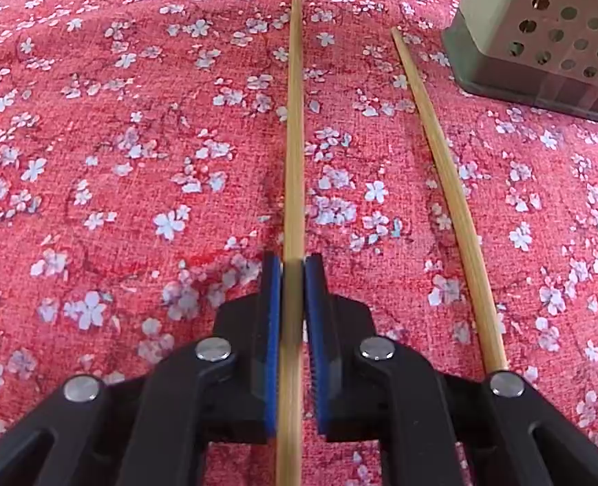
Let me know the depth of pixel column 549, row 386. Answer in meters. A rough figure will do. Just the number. 0.12
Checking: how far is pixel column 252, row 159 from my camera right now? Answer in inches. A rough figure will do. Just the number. 6
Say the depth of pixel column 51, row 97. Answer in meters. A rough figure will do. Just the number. 0.15
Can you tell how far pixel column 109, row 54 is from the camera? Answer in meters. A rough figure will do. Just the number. 0.17
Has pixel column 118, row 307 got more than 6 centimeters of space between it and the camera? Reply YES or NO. YES
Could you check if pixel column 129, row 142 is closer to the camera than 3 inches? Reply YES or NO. NO
